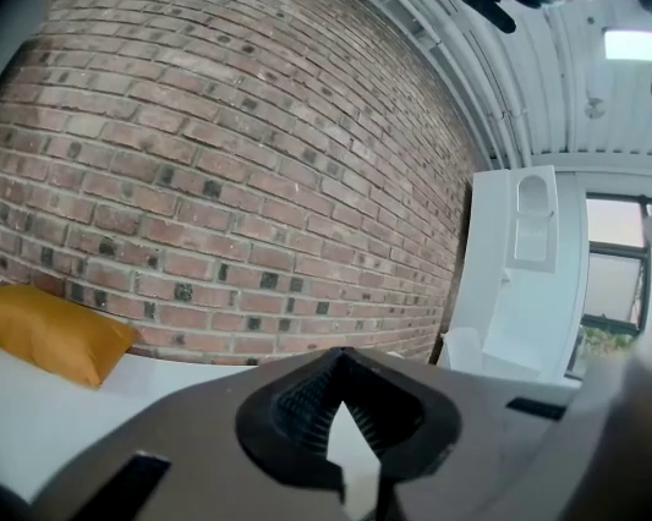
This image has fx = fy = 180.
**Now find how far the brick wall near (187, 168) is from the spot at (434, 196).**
99.7 centimeters.

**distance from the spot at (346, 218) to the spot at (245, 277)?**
33.3 centimeters.

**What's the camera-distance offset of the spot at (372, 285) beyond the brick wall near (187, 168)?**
32.8 centimeters.

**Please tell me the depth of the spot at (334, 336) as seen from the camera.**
58.4 centimeters.

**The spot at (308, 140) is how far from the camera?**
45.2 centimeters.

